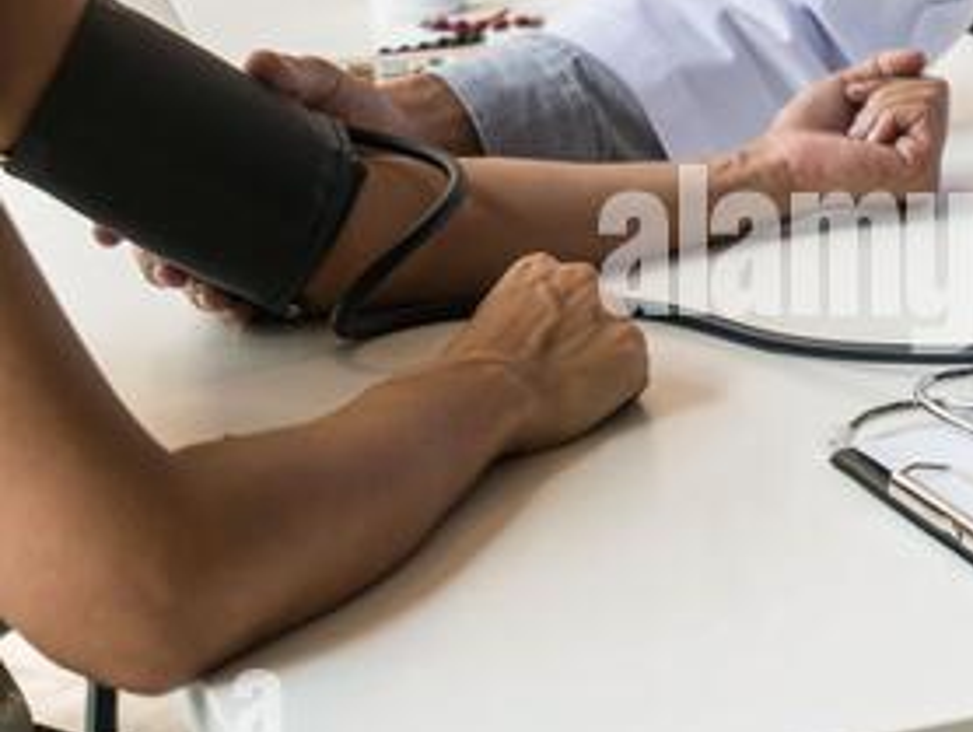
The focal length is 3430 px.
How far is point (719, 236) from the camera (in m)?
1.673
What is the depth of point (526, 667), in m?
1.259
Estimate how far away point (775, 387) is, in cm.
148.1
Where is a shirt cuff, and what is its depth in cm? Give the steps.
Position in the image: (551, 103)
Edges: (439, 68), (659, 141)
Apparent size = √((659 - 439)² + (141 - 68)²) = 232 px
Actual size ≈ 12.3 cm
Depth = focal length · actual size / apparent size = 3430 · 12.3 / 232 = 181.8 cm
